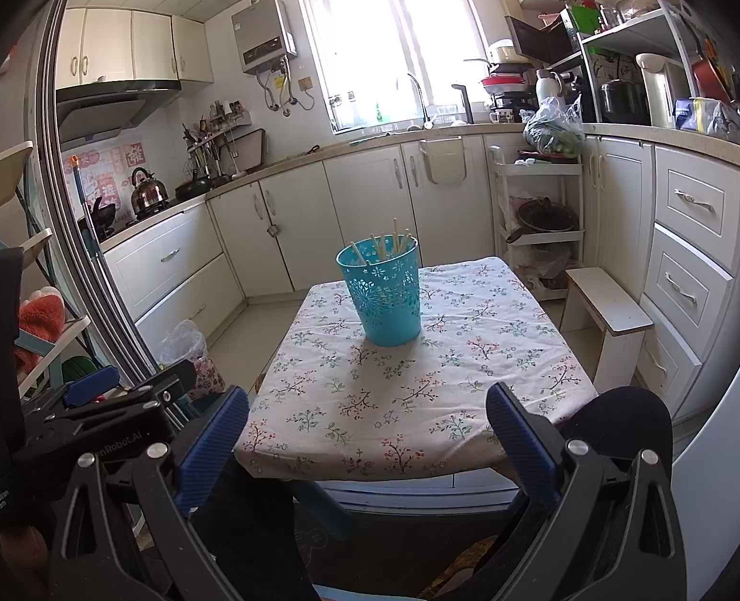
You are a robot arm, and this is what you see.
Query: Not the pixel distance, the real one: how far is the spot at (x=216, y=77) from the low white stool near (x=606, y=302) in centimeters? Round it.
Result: 254
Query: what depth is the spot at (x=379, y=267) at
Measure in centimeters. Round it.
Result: 41
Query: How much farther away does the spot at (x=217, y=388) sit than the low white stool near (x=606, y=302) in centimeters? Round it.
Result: 41
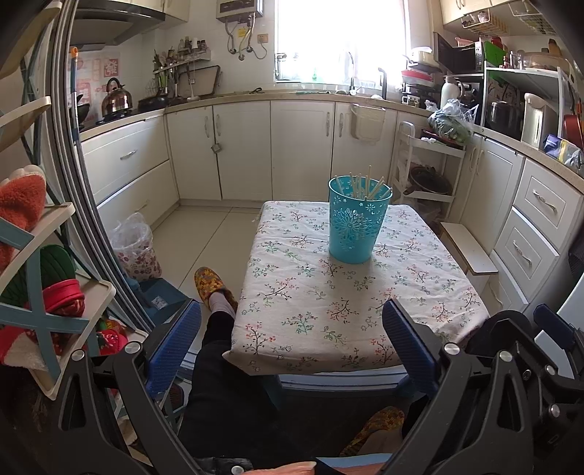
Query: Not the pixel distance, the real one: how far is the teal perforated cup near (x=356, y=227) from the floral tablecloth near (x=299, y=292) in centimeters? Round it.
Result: 16
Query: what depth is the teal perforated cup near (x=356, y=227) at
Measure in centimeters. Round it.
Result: 41
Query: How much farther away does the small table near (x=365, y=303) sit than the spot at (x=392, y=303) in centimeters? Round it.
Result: 28
